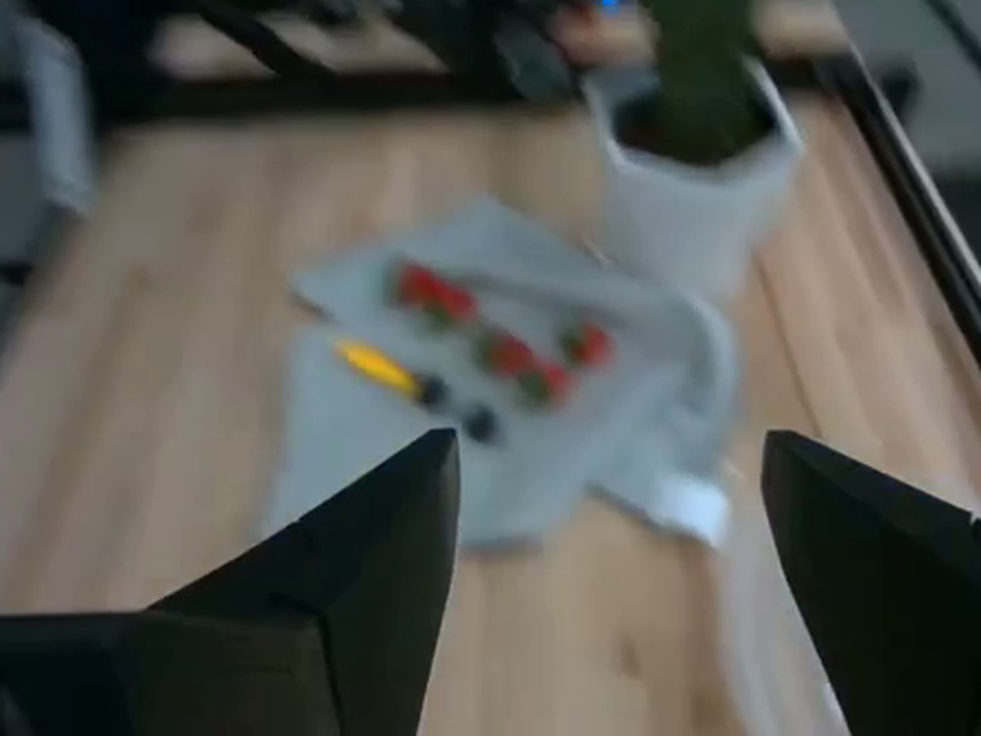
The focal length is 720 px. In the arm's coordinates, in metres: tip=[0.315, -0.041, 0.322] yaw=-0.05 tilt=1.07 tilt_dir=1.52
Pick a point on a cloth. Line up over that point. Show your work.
Cloth: at (627, 443)
Going straight down, the gripper lands: below the picture
Offset right in the picture ≈ 0.028 m
Offset up in the picture ≈ 0.198 m
Picture right, in the arm's axes = (cos(yaw), sin(yaw)) = (cos(-0.05), sin(-0.05)) = (0.999, -0.050)
Picture up, in the arm's axes = (-sin(yaw), cos(yaw)) = (0.050, 0.999)
Move = offset right × picture right + offset up × picture up = 0.028 × (0.999, -0.050) + 0.198 × (0.050, 0.999) = (0.038, 0.196) m
New position = tip + move = (0.315, -0.041) + (0.038, 0.196) = (0.353, 0.155) m
Length of the move = √(0.038² + 0.196²) = 0.200 m
Lined up to begin with (within 0.02 m)? 0.200 ≥ 0.02, so no
